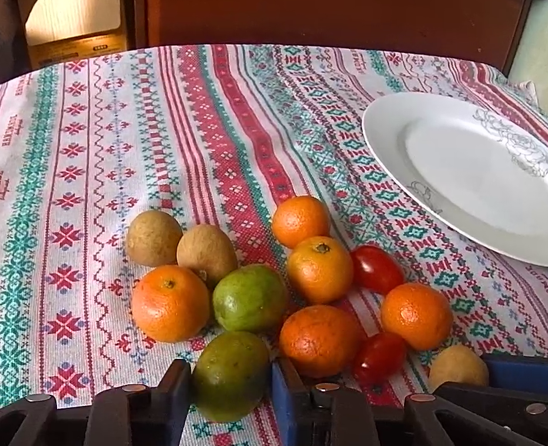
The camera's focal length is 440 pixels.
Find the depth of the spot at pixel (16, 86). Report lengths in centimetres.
Its depth is about 31.7cm.
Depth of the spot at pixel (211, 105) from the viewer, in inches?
About 13.0in.
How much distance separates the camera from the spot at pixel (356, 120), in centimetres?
Its depth is about 32.8cm.
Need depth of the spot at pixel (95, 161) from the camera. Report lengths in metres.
Close to 0.265m.
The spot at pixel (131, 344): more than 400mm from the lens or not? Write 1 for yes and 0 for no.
0
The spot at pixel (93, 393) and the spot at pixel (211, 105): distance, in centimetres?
About 23.8cm apart.
